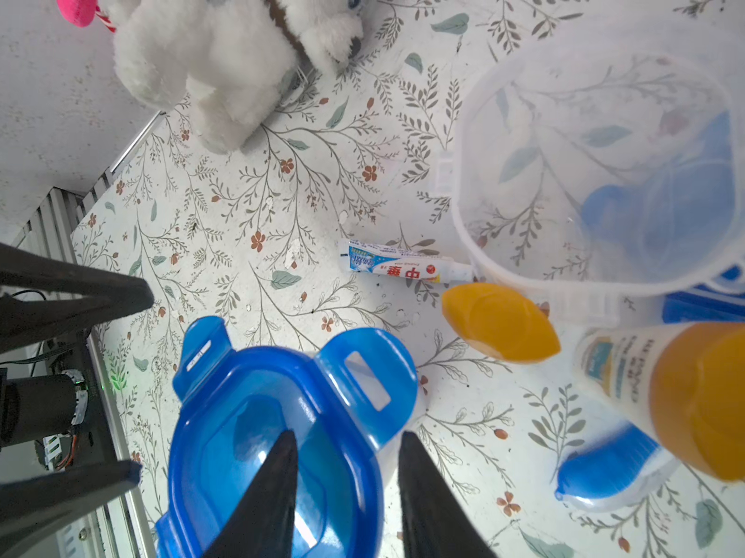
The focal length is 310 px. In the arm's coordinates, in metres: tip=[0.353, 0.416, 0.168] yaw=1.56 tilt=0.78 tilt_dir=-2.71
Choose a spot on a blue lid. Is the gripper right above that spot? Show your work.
Blue lid: pixel (253, 392)
Where the gripper would land: (349, 450)
Error right in the picture ≈ -0.035 m
Error up in the picture ≈ 0.015 m
Picture right, in the arm's axes = (cos(yaw), sin(yaw)) = (cos(1.56), sin(1.56)) = (0.011, 1.000)
Picture up, in the arm's axes = (-sin(yaw), cos(yaw)) = (-1.000, 0.011)
Move = error right · picture right + error up · picture up = -0.035 · (0.011, 1.000) + 0.015 · (-1.000, 0.011) = (-0.015, -0.035) m
New position = tip + move = (0.353, 0.416) + (-0.015, -0.035) = (0.338, 0.381) m
Distance to move = √((-0.015)² + (-0.035)²) = 0.038 m
Lined up (within 0.02 m)? 0.038 ≥ 0.02, so no
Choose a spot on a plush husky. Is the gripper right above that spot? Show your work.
Plush husky: pixel (222, 51)
Where the gripper would land: (349, 450)
Error right in the picture ≈ -0.141 m
Error up in the picture ≈ 0.250 m
Picture right, in the arm's axes = (cos(yaw), sin(yaw)) = (cos(1.56), sin(1.56)) = (0.011, 1.000)
Picture up, in the arm's axes = (-sin(yaw), cos(yaw)) = (-1.000, 0.011)
Move = error right · picture right + error up · picture up = -0.141 · (0.011, 1.000) + 0.250 · (-1.000, 0.011) = (-0.252, -0.138) m
New position = tip + move = (0.353, 0.416) + (-0.252, -0.138) = (0.101, 0.278) m
Distance to move = √((-0.252)² + (-0.138)²) = 0.287 m
Lined up (within 0.02 m)? 0.287 ≥ 0.02, so no
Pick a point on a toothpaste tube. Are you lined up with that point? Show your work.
Toothpaste tube: pixel (371, 258)
Where the gripper would land: (349, 450)
Error right in the picture ≈ -0.037 m (as if seen from straight overhead; perspective puts the point's pixel right of the landing spot)
Error up in the picture ≈ 0.095 m
Picture right, in the arm's axes = (cos(yaw), sin(yaw)) = (cos(1.56), sin(1.56)) = (0.011, 1.000)
Picture up, in the arm's axes = (-sin(yaw), cos(yaw)) = (-1.000, 0.011)
Move = error right · picture right + error up · picture up = -0.037 · (0.011, 1.000) + 0.095 · (-1.000, 0.011) = (-0.095, -0.036) m
New position = tip + move = (0.353, 0.416) + (-0.095, -0.036) = (0.258, 0.380) m
Distance to move = √((-0.095)² + (-0.036)²) = 0.102 m
Lined up (within 0.02 m)? 0.102 ≥ 0.02, so no
